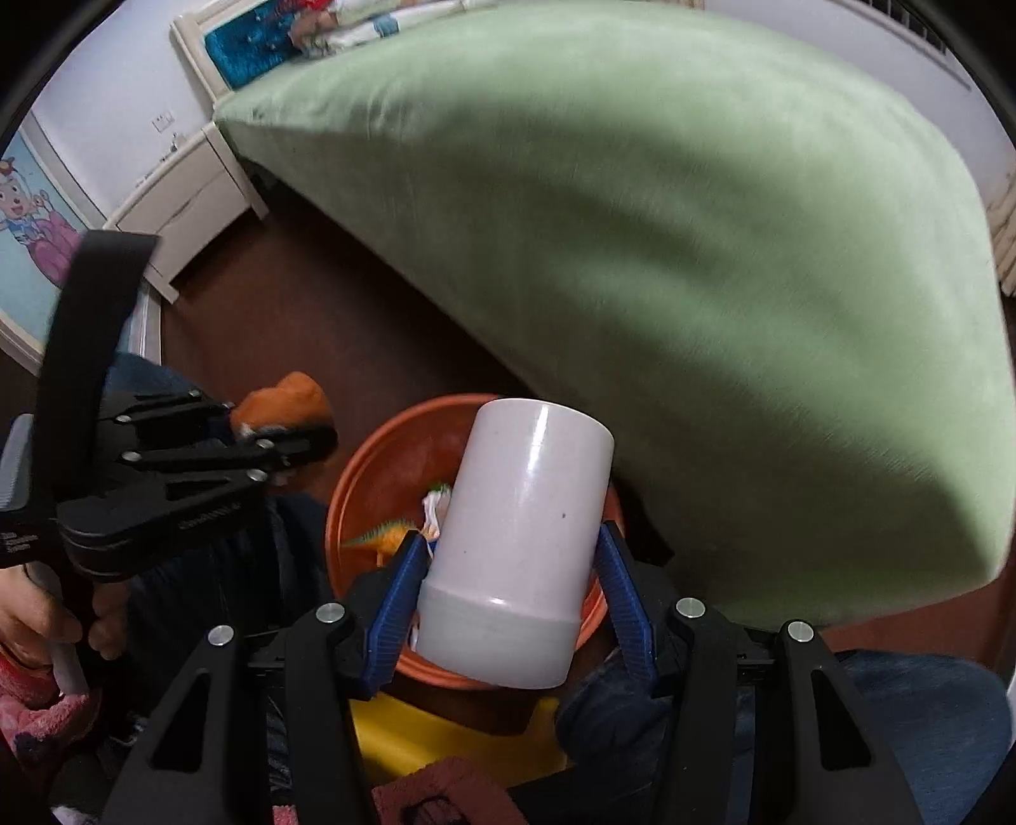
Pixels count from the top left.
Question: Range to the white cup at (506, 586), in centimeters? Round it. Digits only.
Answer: 9

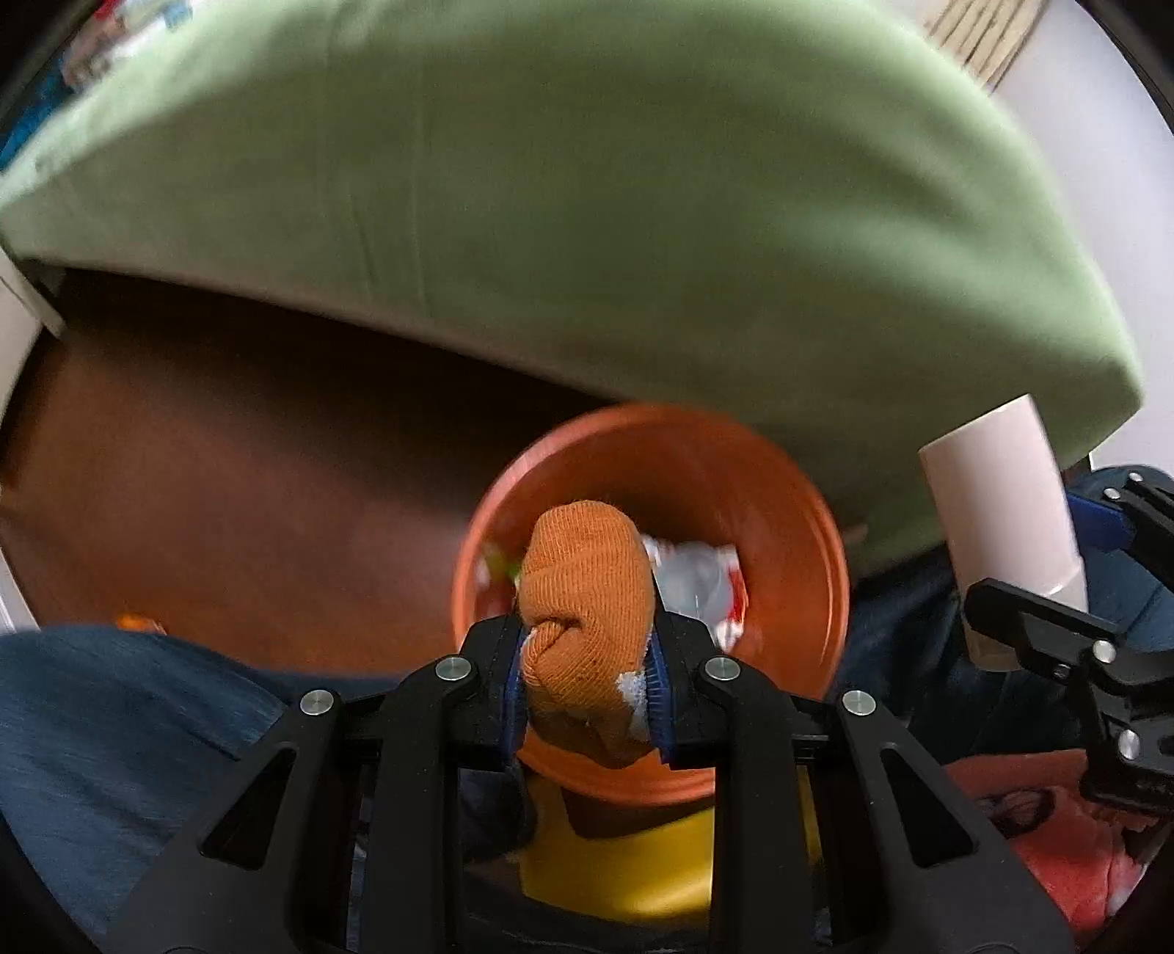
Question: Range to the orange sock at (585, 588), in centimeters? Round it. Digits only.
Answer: 9

